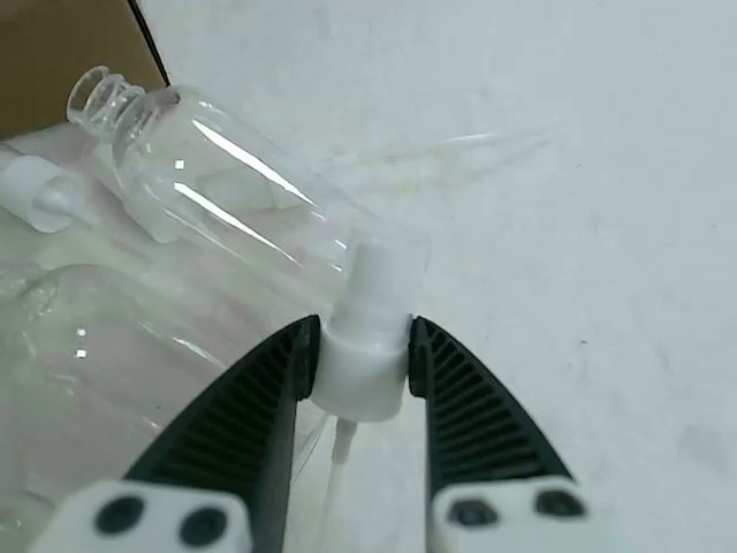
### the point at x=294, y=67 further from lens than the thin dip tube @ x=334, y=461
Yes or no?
yes

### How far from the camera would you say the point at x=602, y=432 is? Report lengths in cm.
18.9 centimetres

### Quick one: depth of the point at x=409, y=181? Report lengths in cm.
22.1 centimetres

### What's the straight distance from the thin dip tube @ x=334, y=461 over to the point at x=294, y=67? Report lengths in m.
0.172 metres

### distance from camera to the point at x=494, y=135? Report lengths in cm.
23.5 centimetres

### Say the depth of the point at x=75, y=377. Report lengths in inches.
7.1 inches

